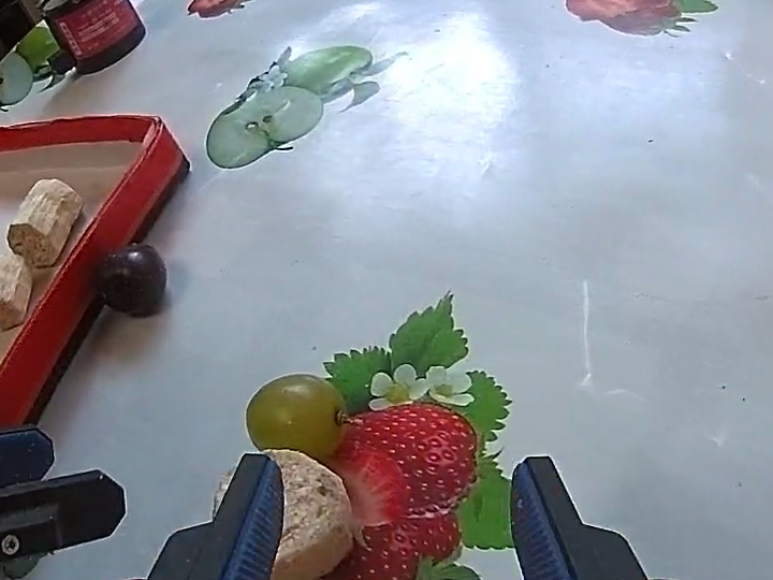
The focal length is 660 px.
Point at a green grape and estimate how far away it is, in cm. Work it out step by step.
Pixel: (294, 414)
Edges: (248, 404), (342, 422)
Size in pixels = √((342 - 248)² + (422 - 404)²) = 96 px
Physical size ≈ 2.7 cm
Distance = focal length · physical size / size in pixels = 660 · 2.7 / 96 = 18.6 cm
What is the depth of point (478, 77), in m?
0.27
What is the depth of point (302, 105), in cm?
29.6
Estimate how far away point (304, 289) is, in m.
0.23
